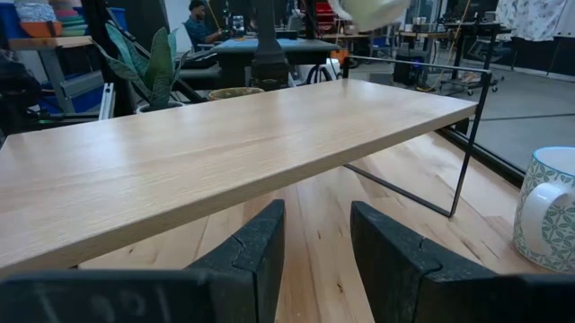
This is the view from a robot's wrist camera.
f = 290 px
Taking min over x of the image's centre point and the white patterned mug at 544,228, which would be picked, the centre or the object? the centre
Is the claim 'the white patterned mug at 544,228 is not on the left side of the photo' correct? yes
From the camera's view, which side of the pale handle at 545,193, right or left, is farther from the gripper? right
